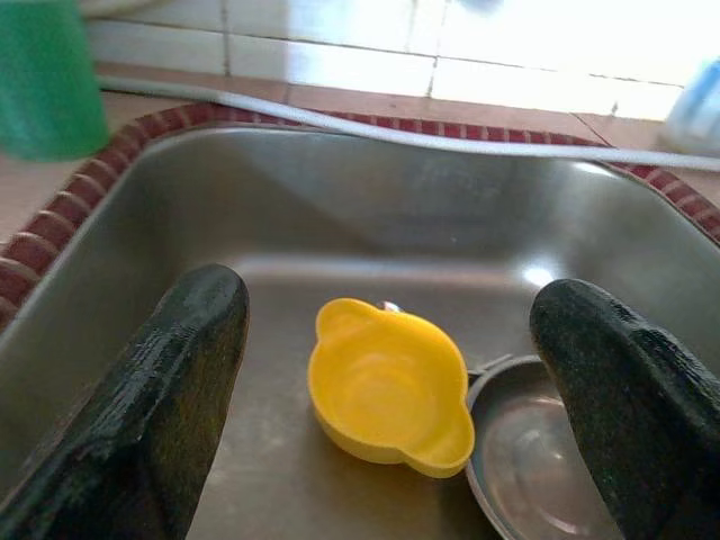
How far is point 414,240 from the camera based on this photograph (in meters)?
0.431

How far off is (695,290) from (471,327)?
0.172 metres

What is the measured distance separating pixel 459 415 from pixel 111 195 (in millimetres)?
250

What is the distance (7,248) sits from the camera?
0.201 metres

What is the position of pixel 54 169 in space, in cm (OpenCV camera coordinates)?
(-17.5, -5.8, 25.6)

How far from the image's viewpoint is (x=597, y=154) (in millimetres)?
366

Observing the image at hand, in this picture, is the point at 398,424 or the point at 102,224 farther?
the point at 398,424

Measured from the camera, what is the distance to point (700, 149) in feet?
1.210

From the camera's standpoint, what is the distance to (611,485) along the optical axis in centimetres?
7.4

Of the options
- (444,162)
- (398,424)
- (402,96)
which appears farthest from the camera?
(402,96)

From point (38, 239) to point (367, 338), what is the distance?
8.43 inches

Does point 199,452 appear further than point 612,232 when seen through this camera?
No

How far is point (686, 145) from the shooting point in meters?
0.372

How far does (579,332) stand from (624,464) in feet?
0.076

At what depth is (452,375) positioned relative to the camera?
30.9cm

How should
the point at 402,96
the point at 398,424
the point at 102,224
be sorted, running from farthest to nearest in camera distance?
the point at 402,96
the point at 398,424
the point at 102,224

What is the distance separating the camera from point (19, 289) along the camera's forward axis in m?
0.190

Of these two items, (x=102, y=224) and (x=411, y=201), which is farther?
(x=411, y=201)

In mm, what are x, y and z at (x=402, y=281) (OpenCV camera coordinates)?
(39, 11, 440)

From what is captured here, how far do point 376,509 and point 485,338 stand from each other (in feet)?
0.603

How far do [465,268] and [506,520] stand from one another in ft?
0.757

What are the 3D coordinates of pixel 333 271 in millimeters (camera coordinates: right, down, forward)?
(-27, 1, 431)

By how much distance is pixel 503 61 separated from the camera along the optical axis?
1.376ft
